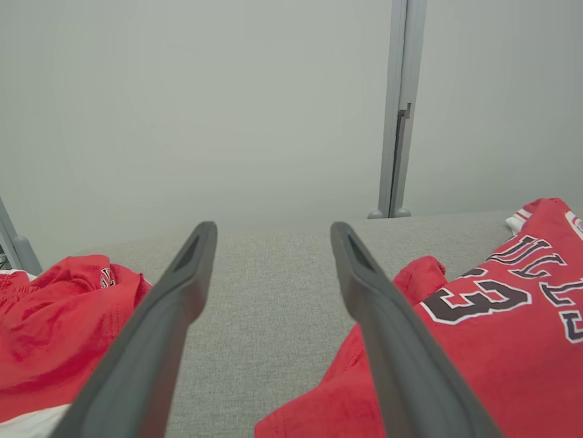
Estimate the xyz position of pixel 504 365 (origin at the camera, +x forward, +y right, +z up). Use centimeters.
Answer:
(19.4, 13.8, -9.5)

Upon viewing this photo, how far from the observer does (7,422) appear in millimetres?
194

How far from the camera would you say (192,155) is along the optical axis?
680mm

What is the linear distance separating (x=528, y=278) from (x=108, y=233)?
2.782 feet

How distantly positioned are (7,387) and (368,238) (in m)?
0.39

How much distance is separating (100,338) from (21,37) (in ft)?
2.25

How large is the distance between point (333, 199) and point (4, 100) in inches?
30.69

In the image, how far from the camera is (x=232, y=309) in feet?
0.96

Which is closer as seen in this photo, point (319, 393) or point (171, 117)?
point (319, 393)

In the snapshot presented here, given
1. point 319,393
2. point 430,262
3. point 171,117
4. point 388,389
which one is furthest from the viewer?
point 171,117

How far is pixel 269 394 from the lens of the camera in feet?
0.71

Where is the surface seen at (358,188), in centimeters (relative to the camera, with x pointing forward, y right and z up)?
(73.6, 16.5, 7.5)

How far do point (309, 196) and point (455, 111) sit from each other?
0.38 m

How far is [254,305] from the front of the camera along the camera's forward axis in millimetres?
297

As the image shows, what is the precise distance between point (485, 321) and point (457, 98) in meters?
0.60

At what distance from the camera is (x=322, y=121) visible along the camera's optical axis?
661 millimetres

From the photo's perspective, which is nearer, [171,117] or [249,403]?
[249,403]

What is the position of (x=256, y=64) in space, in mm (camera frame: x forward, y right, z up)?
(603, -72, 321)

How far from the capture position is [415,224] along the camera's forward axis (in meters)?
0.44

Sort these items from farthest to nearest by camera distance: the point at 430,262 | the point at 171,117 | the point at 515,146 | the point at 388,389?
the point at 515,146, the point at 171,117, the point at 430,262, the point at 388,389

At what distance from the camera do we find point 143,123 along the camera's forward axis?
642 millimetres

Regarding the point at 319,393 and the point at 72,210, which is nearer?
the point at 319,393

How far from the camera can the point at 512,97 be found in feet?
2.15
